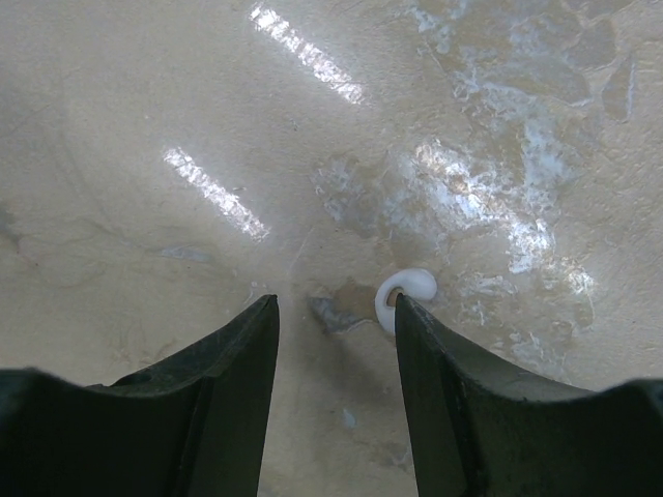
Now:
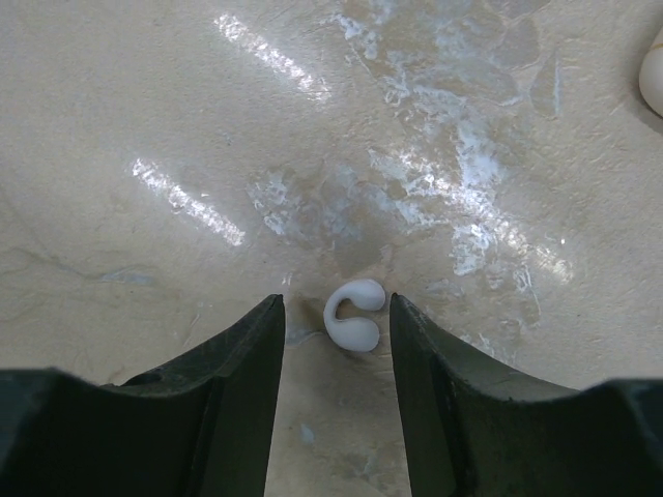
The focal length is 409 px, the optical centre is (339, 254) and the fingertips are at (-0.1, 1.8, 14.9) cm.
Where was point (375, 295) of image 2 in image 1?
[427, 286]
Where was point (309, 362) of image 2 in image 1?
[356, 349]
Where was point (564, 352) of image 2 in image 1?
[615, 358]
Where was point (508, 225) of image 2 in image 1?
[567, 226]
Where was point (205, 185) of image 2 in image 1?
[269, 168]
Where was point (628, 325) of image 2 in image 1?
out of view
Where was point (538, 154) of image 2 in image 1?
[605, 157]
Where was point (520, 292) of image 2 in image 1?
[575, 294]
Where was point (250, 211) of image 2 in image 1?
[310, 196]
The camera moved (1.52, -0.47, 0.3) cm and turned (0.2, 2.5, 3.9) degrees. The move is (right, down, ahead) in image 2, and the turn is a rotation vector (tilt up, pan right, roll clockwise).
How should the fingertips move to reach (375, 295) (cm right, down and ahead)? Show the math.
In image 1: (427, 286)
Lens distortion: small
Corrected for the turn = (427, 286) rotated by (-0.2, -2.5, -3.9) degrees = (411, 282)
Shift in x = 411 - 375 = 36 px
Pixels from centre = 411 - 339 = 72 px
Depth = (focal length * move right - pixels from centre * move ahead) / shift = (409 * 1.52 - 72 * 0.3) / 36 = (621.68 - 21.6) / 36 = 600.08 / 36 = 16.7 cm
Right of the camera = (x - centre x) * depth / focal length = (375 - 339) * 16.7 / 409 = 1.5 cm
Down from the camera = (y - centre y) * depth / focal length = (295 - 254) * 16.7 / 409 = 1.7 cm
Offset = (right, down, depth) - fingertips = (1.5, 1.7, 16.7) - (-0.1, 1.8, 14.9) = (1.6, -0.1, 1.8) cm
If I closed now, would that point be between the fingertips? maybe
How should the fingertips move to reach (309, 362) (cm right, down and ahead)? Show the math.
In image 1: (356, 349)
Lens distortion: small
Corrected for the turn = (356, 349) rotated by (-0.2, -2.5, -3.9) degrees = (345, 350)
Shift in x = 345 - 309 = 36 px
Pixels from centre = 345 - 339 = 6 px
Depth = (focal length * move right - pixels from centre * move ahead) / shift = (409 * 1.52 - 6 * 0.3) / 36 = (621.68 - 1.8) / 36 = 619.88 / 36 = 17.2 cm
Right of the camera = (x - centre x) * depth / focal length = (309 - 339) * 17.2 / 409 = -1.3 cm
Down from the camera = (y - centre y) * depth / focal length = (362 - 254) * 17.2 / 409 = 4.5 cm
Offset = (right, down, depth) - fingertips = (-1.3, 4.5, 17.2) - (-0.1, 1.8, 14.9) = (-1.2, 2.7, 2.3) cm
If I closed now, would that point be between the fingertips? no
